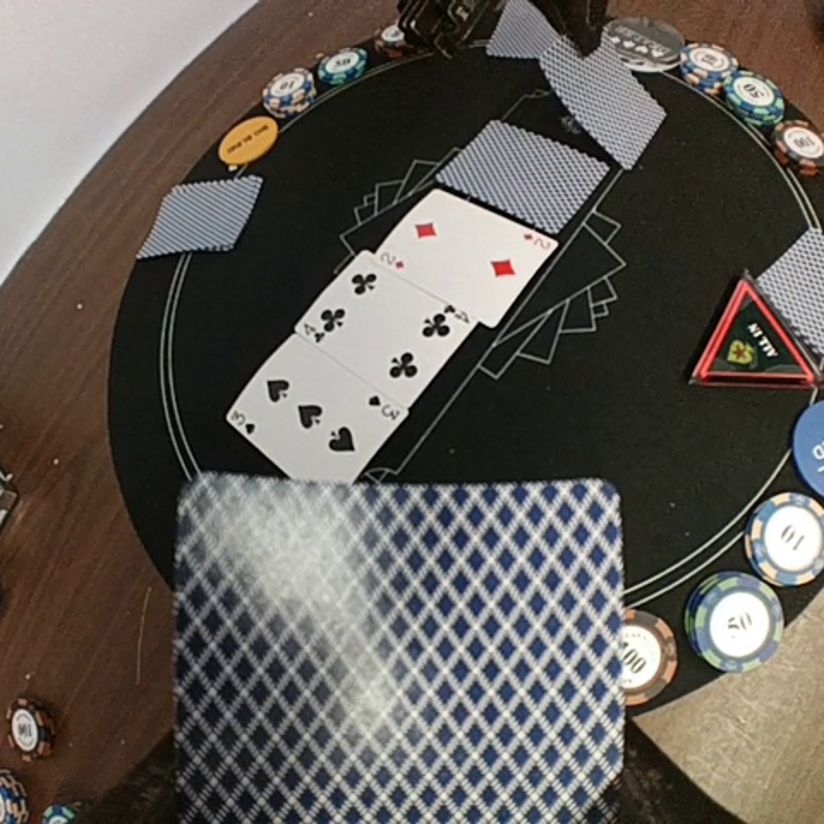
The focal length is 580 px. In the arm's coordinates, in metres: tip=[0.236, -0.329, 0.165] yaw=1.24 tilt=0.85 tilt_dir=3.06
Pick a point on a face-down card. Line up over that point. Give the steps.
Face-down card: at (402, 654)
Spot straight below the gripper: (405, 729)
Gap right in the picture ≈ 0.008 m
Gap up in the picture ≈ 0.013 m
Picture right, in the arm's axes = (cos(yaw), sin(yaw)) = (cos(1.24), sin(1.24)) = (0.325, 0.946)
Picture up, in the arm's axes = (-sin(yaw), cos(yaw)) = (-0.946, 0.325)
Move = gap right × picture right + gap up × picture up = 0.008 × (0.325, 0.946) + 0.013 × (-0.946, 0.325) = (-0.010, 0.012) m
Target = tip + move = (0.236, -0.329) + (-0.010, 0.012) = (0.226, -0.317) m
Distance to move = √((-0.010)² + 0.012²) = 0.016 m
Lined up already (within 0.02 m)? 0.016 < 0.02, so yes
